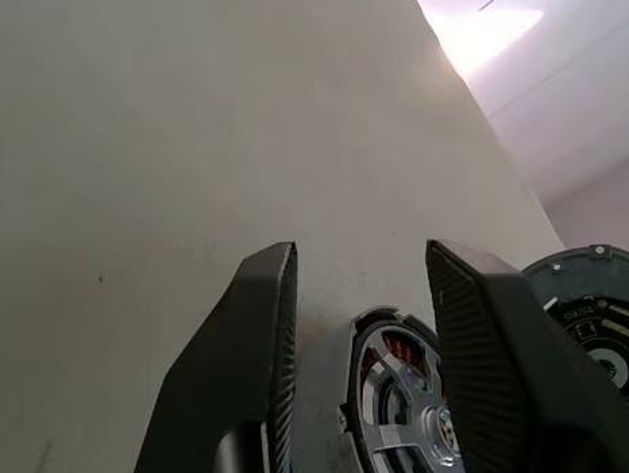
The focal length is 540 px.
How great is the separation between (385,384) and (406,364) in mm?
18

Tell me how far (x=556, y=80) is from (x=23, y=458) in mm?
1129

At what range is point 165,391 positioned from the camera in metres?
0.067

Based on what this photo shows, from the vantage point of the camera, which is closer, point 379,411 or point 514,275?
point 514,275

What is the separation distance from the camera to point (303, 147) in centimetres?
27.5

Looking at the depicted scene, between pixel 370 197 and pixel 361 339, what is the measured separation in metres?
0.136

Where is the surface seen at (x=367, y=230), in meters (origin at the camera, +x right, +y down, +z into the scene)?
(0.028, -0.003, 0.281)

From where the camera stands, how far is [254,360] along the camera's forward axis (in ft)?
0.224

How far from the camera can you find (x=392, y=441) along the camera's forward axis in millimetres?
167

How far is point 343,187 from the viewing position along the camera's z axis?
28.7 centimetres

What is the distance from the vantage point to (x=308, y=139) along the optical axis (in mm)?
284

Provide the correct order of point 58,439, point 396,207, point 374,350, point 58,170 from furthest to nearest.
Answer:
point 396,207 → point 374,350 → point 58,170 → point 58,439

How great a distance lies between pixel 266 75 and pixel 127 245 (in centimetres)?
15.9

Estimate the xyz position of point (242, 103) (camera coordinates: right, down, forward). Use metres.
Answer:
(-0.035, -0.064, 0.252)

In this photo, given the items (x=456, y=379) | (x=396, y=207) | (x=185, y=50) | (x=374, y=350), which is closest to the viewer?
(x=456, y=379)

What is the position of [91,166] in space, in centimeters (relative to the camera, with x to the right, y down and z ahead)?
(-7.0, -2.2, 16.3)

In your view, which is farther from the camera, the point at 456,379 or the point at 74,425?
the point at 74,425

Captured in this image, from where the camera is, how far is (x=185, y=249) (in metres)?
0.176

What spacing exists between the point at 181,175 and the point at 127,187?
27 millimetres

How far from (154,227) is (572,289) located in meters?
0.146

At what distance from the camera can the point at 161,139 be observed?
19.5 centimetres

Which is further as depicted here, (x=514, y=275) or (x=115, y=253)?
(x=115, y=253)

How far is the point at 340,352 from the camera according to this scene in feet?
0.592
